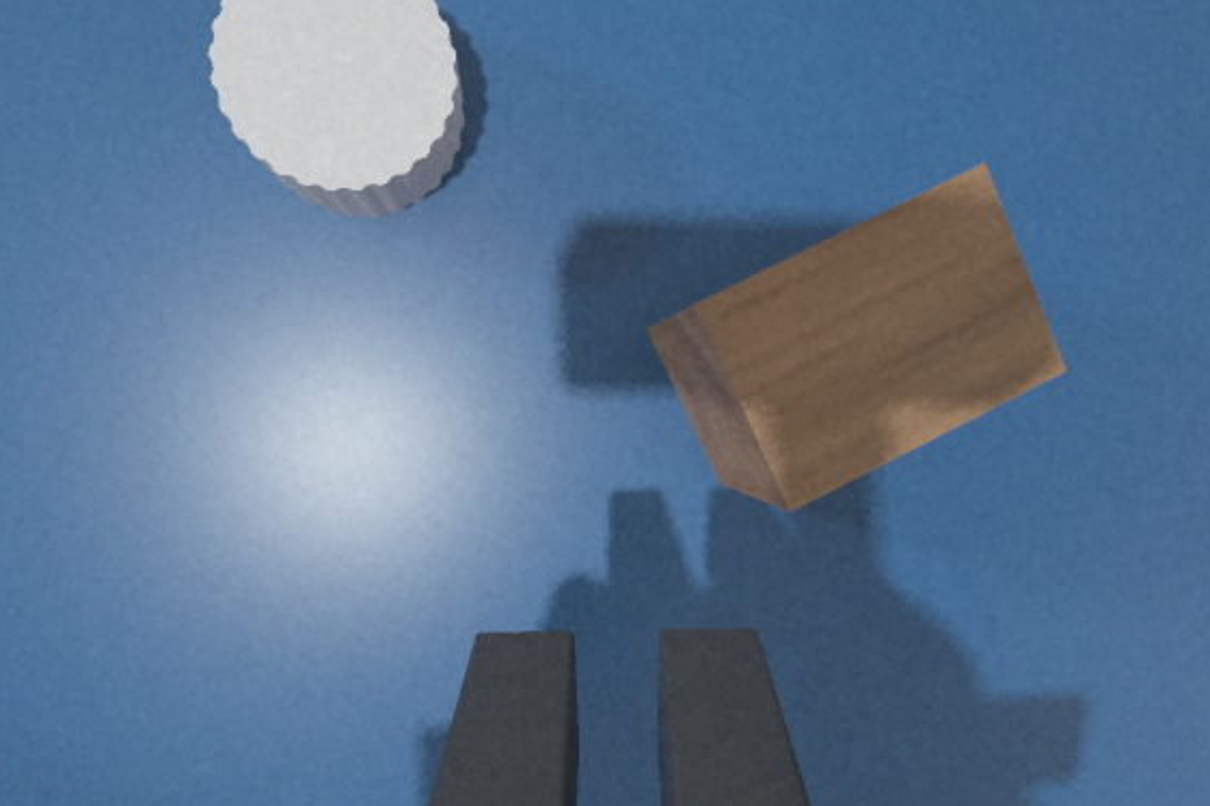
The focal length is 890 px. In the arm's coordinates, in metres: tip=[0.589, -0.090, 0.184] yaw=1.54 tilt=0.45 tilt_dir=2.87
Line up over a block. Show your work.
Block: at (861, 346)
Spot straight below the gripper: (562, 542)
Error right in the picture ≈ 0.044 m
Error up in the picture ≈ 0.037 m
Picture right, in the arm's axes = (cos(yaw), sin(yaw)) = (cos(1.54), sin(1.54)) = (0.031, 1.000)
Picture up, in the arm's axes = (-sin(yaw), cos(yaw)) = (-1.000, 0.031)
Move = error right × picture right + error up × picture up = 0.044 × (0.031, 1.000) + 0.037 × (-1.000, 0.031) = (-0.036, 0.045) m
Target = tip + move = (0.589, -0.090) + (-0.036, 0.045) = (0.553, -0.045) m
Distance to move = √((-0.036)² + 0.045²) = 0.058 m
Lined up to begin with (within 0.02 m)? 0.058 ≥ 0.02, so no
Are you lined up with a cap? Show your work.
Cap: at (340, 89)
Spot straight below the gripper: (562, 542)
Error right in the picture ≈ -0.038 m
Error up in the picture ≈ 0.081 m
Picture right, in the arm's axes = (cos(yaw), sin(yaw)) = (cos(1.54), sin(1.54)) = (0.031, 1.000)
Picture up, in the arm's axes = (-sin(yaw), cos(yaw)) = (-1.000, 0.031)
Move = error right × picture right + error up × picture up = -0.038 × (0.031, 1.000) + 0.081 × (-1.000, 0.031) = (-0.082, -0.035) m
Target = tip + move = (0.589, -0.090) + (-0.082, -0.035) = (0.507, -0.125) m
Distance to move = √((-0.082)² + (-0.035)²) = 0.089 m
Lined up (within 0.02 m)? 0.089 ≥ 0.02, so no
